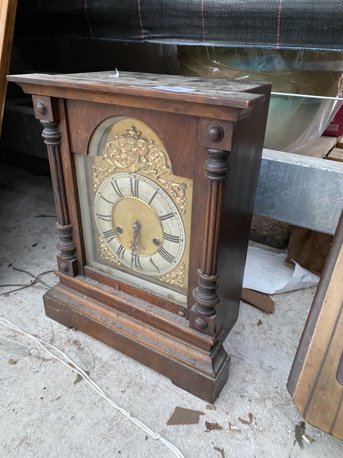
the clock dial vs the crumpled paper on floor closest: The clock dial.
d_depth(pixel (257, 316), pixel (132, 378)): 10.1 cm.
the clock wooden case depth (from camera): 54.0 cm.
the cardboard scrap at pixel (184, 416) depth estimate: 53.5 cm.
pixel (80, 201) z-depth: 59.4 cm.
pixel (74, 153) camera range: 56.5 cm.
